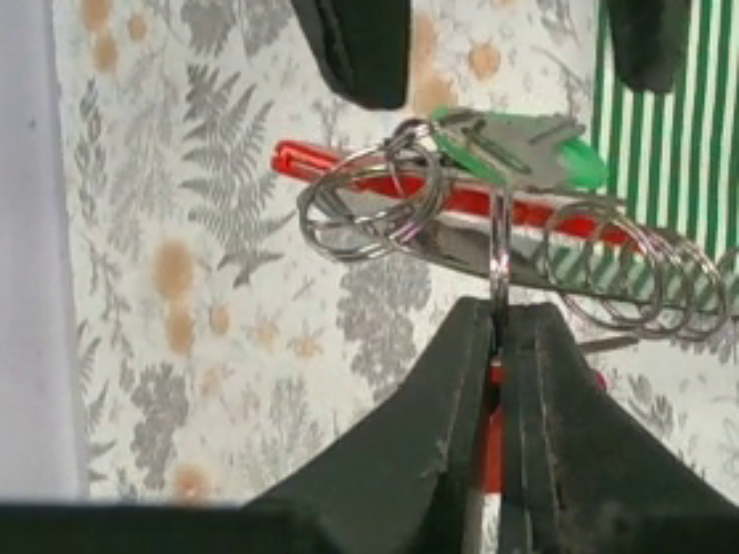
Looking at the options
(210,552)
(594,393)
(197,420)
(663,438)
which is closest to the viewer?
(210,552)

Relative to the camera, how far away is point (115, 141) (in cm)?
75.5

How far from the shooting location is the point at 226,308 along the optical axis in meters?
0.674

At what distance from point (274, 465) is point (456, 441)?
1.850 ft

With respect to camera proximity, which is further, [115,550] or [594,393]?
[594,393]

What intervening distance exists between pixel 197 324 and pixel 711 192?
36.6cm

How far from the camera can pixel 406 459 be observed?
0.088 meters

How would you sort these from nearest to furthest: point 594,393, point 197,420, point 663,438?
1. point 594,393
2. point 663,438
3. point 197,420

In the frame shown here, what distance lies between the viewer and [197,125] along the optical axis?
694 mm

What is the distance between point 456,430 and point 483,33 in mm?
469

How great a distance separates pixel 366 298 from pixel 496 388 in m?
0.483

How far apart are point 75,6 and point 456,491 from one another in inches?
30.52

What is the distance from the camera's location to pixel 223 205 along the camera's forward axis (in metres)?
0.675

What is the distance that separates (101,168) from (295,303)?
8.59 inches

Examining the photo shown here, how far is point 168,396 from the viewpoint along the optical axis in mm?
712

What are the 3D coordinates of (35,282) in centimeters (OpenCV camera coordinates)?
(-24.4, 0.2, 80.6)

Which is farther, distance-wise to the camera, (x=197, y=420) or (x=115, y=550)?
(x=197, y=420)

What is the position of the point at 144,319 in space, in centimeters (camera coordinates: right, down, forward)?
(-14.9, 2.7, 72.8)

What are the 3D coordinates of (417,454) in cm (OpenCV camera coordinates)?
(0.4, 1.5, 8.9)

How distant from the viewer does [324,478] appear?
84 millimetres

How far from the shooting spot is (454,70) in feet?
1.808

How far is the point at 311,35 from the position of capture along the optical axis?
0.109 meters
